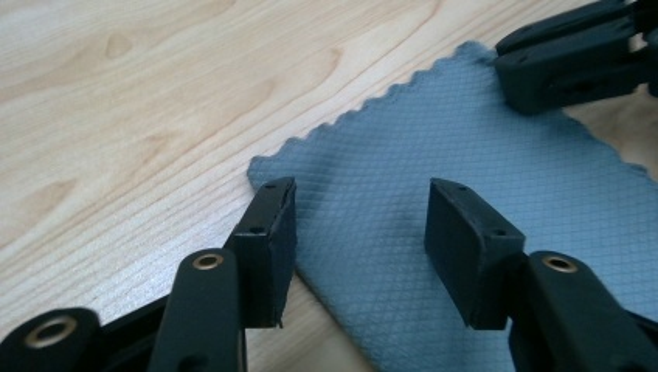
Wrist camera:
the point at 55,61 range from camera (inches)	5.7
the point at 452,78 range from camera (inches)	5.6
the point at 126,154 range from camera (inches)	4.9
the point at 399,183 range from camera (inches)	4.1
